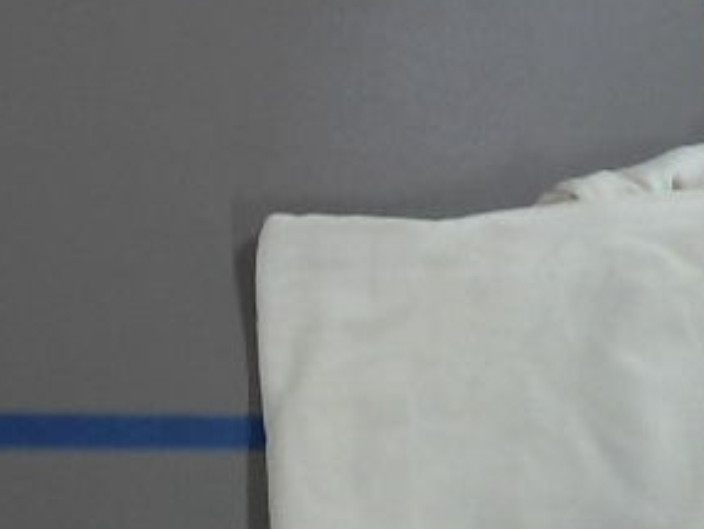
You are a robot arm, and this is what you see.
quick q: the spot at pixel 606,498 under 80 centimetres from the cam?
yes
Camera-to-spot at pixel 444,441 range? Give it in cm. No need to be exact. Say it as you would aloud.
thirty-four centimetres
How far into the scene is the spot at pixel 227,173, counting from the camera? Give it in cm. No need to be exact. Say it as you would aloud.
thirty-five centimetres
